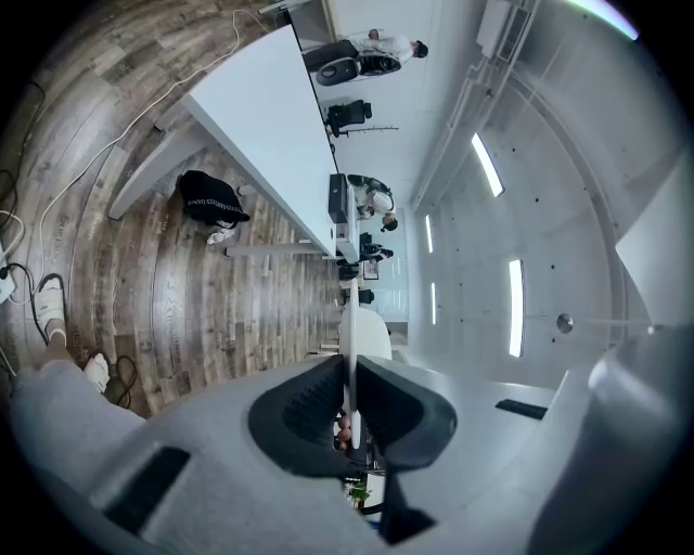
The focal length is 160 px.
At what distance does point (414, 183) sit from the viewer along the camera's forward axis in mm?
4660

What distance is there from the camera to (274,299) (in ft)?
5.093

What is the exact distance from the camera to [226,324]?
0.923 metres

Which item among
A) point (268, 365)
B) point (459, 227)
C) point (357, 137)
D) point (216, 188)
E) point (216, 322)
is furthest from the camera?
point (459, 227)

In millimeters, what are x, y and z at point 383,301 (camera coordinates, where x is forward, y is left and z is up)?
(5158, -1155, -824)

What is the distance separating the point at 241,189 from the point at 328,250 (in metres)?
0.865

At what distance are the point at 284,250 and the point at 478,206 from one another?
4.402m

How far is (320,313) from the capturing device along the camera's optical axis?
3.006m

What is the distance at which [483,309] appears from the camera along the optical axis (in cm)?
313.2

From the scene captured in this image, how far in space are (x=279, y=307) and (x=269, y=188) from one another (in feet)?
5.027

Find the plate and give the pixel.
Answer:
(352, 326)

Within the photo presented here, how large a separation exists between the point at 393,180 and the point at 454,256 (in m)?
3.024

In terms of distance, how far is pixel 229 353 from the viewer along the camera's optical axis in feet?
3.002

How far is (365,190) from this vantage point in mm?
2210

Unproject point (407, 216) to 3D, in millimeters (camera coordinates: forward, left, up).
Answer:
(5073, -1980, 1995)

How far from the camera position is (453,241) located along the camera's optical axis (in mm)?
4482

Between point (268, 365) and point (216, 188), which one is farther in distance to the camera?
point (268, 365)

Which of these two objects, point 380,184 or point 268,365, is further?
point 380,184
